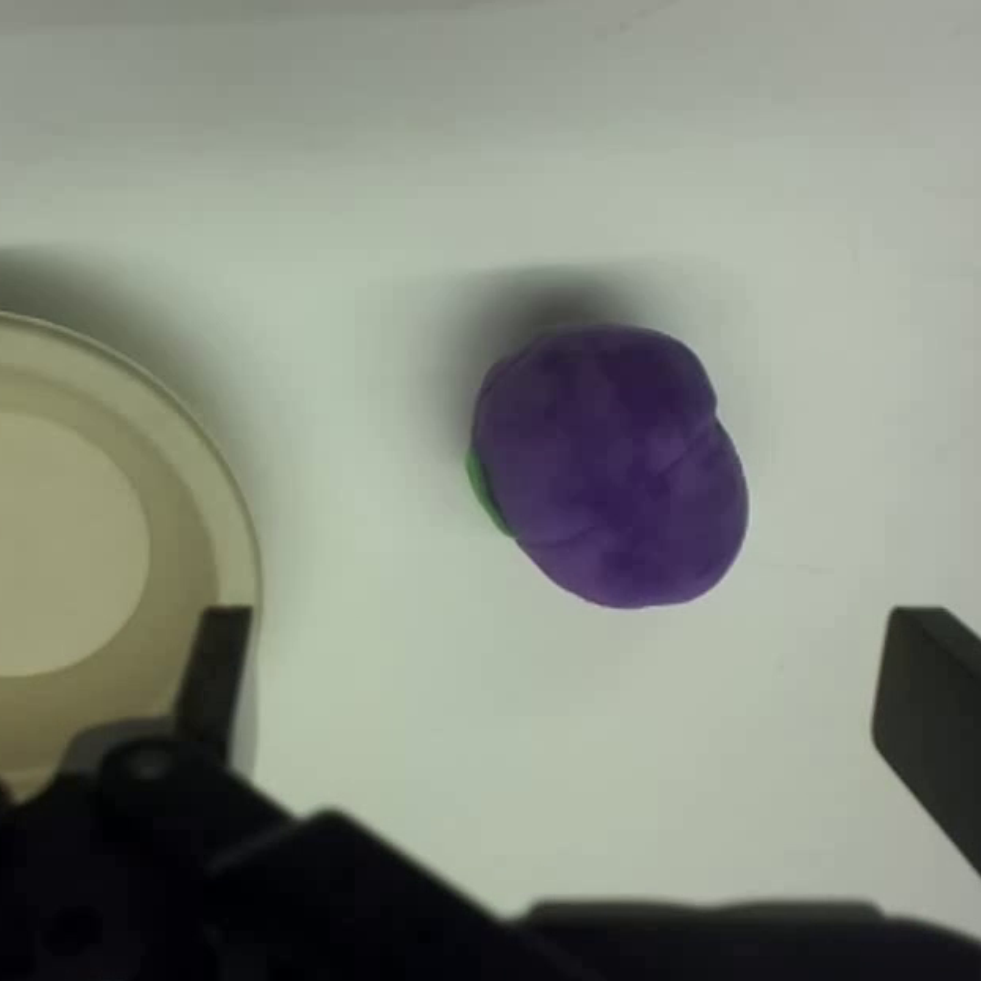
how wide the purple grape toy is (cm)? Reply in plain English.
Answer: 6.4 cm wide.
